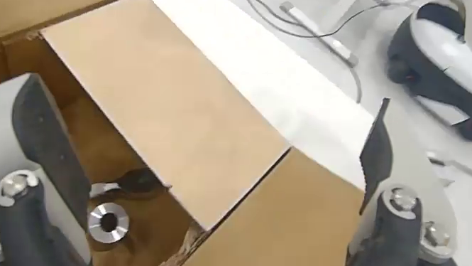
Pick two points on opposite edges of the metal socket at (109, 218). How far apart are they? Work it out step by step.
Real size ≈ 4.0 cm
Opposite edges: (109, 202), (109, 245)
Apparent size = 245 − 202 = 43 px
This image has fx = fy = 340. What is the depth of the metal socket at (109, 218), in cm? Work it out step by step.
Distance = focal length × real size / apparent size = 340 × 4.0 / 43 = 31.6 cm
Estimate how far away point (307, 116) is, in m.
0.573
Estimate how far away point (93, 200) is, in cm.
38.3
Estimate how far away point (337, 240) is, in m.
0.263
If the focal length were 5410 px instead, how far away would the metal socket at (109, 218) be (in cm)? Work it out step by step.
Distance = focal length × real size / apparent size = 5410 × 4.0 / 43 = 503.3 cm
